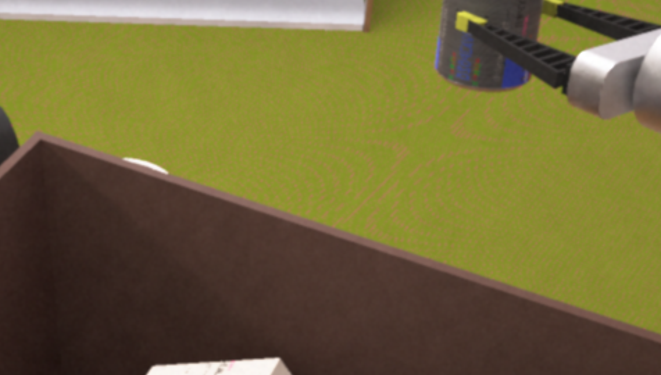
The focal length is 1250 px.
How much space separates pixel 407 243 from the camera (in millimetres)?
2066

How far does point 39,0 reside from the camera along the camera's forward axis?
2.55 m

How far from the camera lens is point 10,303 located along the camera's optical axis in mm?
730

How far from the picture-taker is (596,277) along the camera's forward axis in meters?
2.04

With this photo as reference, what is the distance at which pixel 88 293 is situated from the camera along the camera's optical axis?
2.523 feet

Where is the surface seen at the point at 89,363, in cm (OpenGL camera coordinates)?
(-15.8, -11.5, -81.0)

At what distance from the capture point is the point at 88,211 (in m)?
0.73

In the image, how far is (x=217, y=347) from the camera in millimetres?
749

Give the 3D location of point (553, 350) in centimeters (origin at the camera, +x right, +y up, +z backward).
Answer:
(11.3, -8.3, -64.5)

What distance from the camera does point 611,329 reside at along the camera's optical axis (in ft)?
2.04

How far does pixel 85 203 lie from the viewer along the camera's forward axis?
0.72 m
